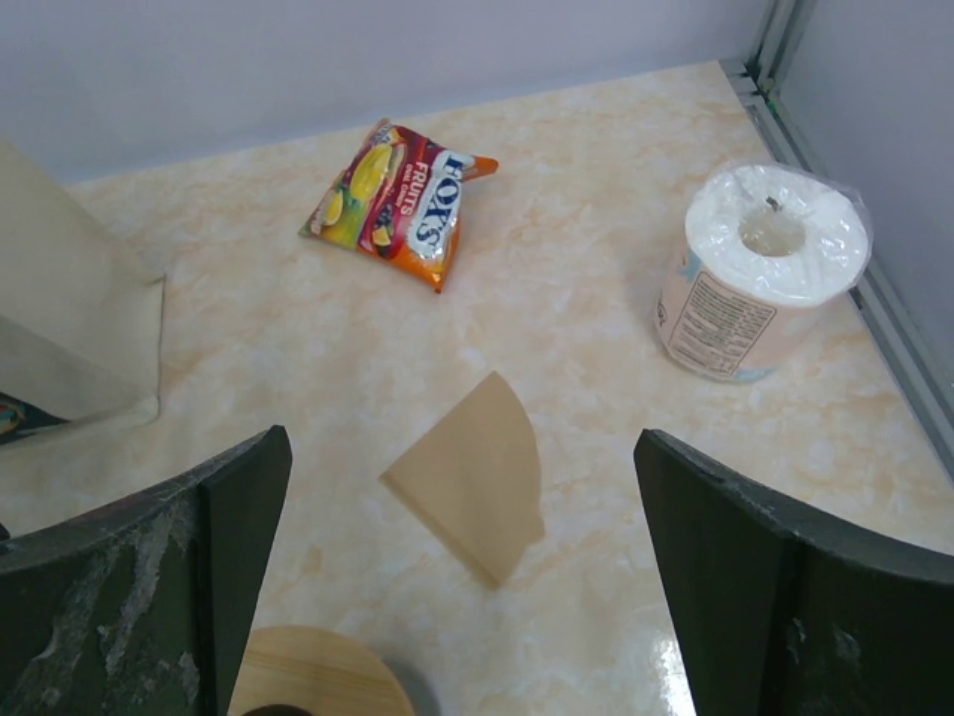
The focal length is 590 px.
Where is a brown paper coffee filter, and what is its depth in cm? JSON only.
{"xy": [468, 478], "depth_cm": 41.6}
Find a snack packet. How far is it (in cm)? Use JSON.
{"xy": [389, 208], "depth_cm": 48.5}
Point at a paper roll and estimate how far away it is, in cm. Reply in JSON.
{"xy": [777, 245], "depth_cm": 35.4}
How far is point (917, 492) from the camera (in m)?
0.379
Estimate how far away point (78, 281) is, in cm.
43.1
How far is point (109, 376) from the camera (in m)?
0.424
